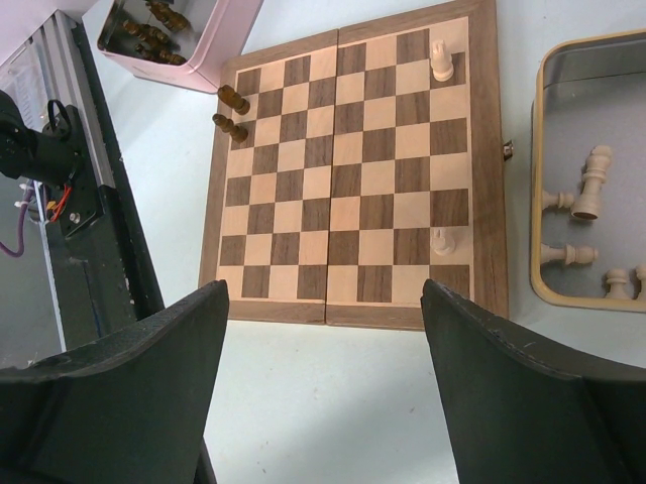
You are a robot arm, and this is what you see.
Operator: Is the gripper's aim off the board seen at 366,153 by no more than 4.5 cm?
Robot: nope
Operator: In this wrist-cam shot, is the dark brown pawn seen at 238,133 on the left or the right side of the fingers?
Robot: left
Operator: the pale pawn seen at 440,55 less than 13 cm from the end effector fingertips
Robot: nope
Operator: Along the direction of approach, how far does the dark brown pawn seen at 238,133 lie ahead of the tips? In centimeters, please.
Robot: 25.8 cm
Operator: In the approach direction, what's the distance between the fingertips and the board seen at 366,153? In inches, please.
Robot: 7.9 in
